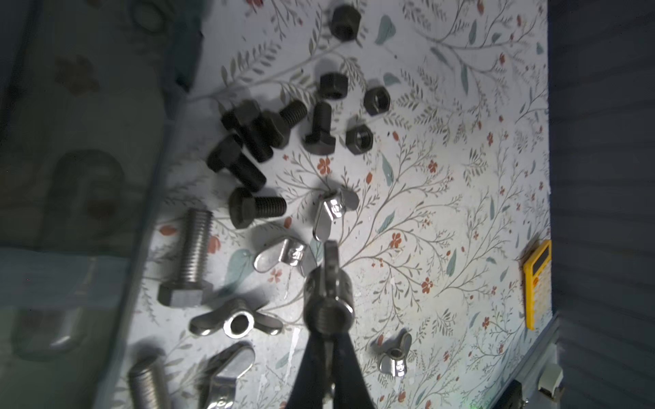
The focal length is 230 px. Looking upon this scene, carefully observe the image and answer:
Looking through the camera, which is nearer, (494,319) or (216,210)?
(216,210)

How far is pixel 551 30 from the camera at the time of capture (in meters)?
0.414

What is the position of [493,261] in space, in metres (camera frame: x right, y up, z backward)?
(0.246, -0.079, -0.341)

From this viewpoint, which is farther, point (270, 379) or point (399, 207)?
point (399, 207)

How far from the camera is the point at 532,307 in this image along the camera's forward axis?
1.296 feet

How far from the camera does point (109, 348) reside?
12.3cm

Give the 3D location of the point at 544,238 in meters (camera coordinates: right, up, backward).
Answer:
(0.413, -0.060, -0.438)

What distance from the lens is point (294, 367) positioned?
0.602 ft

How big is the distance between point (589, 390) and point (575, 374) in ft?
0.106

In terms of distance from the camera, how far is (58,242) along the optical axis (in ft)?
0.363

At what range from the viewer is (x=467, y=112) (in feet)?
0.926

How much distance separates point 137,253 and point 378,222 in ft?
0.589

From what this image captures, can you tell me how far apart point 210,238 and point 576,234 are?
2.106 ft

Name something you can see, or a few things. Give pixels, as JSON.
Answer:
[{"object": "silver winged nut", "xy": [329, 304]}]

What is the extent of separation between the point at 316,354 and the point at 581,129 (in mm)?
594

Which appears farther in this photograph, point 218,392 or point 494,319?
point 494,319

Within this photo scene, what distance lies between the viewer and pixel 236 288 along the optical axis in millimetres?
157

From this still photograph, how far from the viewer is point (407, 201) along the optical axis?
23.7 centimetres
